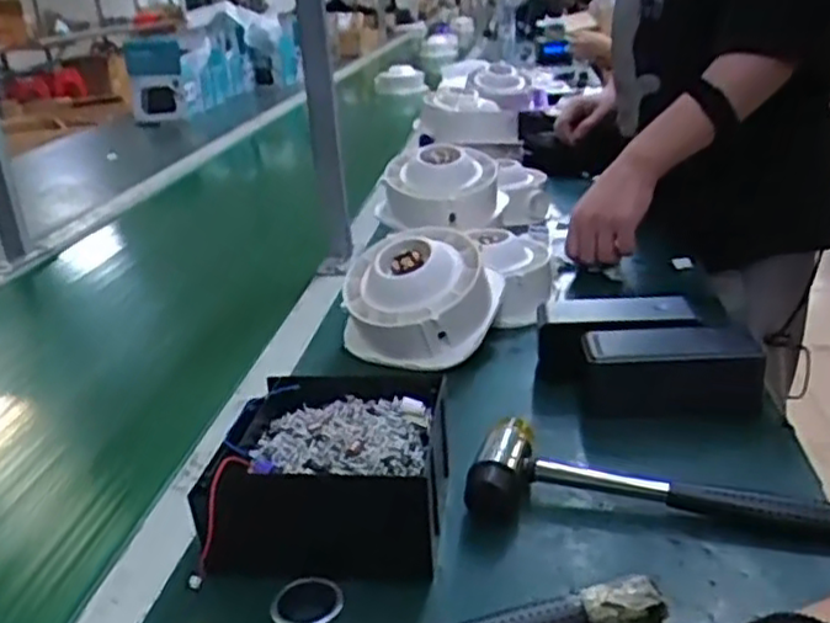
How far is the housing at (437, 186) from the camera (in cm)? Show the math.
Edges: (383, 186), (498, 186)
True span ≈ 13.4 cm
Span in the image = 498 − 383 = 115 px
Focal length ≈ 810 px
Depth = focal length × true span ÷ span in the image = 810 × 13.4 ÷ 115 = 94.4 cm
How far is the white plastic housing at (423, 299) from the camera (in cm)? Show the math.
Edges: (342, 292), (503, 292)
True span ≈ 14.8 cm
Span in the image = 503 − 342 = 161 px
Depth = focal length × true span ÷ span in the image = 810 × 14.8 ÷ 161 = 74.5 cm
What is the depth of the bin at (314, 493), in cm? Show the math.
Edges: (187, 496), (445, 495)
True span ≈ 16.1 cm
Span in the image = √((445 − 187)² + (496 − 495)²) = 258 px
Depth = focal length × true span ÷ span in the image = 810 × 16.1 ÷ 258 = 50.5 cm
